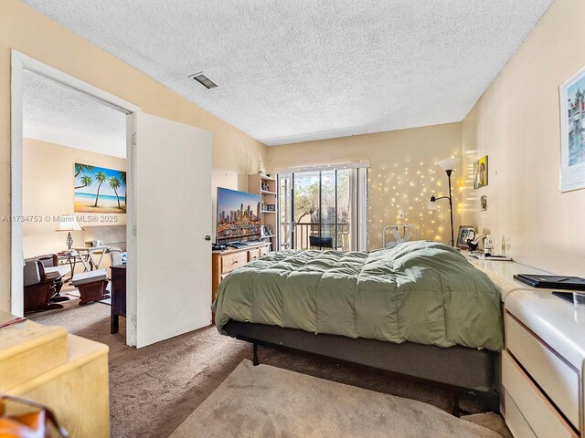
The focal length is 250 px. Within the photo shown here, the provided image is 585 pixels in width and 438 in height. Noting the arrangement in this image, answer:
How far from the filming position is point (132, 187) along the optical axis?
2371 millimetres

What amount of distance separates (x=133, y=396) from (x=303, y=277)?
4.50ft

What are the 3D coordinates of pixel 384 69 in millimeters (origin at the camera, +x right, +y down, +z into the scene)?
(871, -1417, 2414)

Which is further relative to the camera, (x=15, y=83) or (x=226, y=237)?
(x=226, y=237)

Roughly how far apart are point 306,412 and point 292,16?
260 cm

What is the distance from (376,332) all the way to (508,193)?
182 centimetres

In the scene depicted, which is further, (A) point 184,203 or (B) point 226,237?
(B) point 226,237

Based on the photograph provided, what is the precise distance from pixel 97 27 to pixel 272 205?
10.9 ft

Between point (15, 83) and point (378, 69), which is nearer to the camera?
point (15, 83)

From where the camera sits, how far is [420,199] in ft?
12.9

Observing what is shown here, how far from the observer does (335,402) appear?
1615mm

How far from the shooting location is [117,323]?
2688 millimetres

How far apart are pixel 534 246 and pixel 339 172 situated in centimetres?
308

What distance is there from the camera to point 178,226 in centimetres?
268

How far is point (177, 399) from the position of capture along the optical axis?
5.46ft

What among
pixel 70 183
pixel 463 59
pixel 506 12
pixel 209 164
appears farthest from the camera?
pixel 70 183

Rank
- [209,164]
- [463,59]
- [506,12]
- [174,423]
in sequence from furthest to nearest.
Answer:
[209,164], [463,59], [506,12], [174,423]

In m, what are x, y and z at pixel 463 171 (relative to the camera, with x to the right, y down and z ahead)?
(2.43, -0.68, 3.62)

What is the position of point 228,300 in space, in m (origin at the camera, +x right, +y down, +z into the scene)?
(-0.50, 0.64, 2.00)

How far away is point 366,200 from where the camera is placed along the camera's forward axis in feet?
14.0

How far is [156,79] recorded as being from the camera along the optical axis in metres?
2.62

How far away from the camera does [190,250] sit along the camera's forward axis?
2781 millimetres

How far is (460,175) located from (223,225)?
3.52m
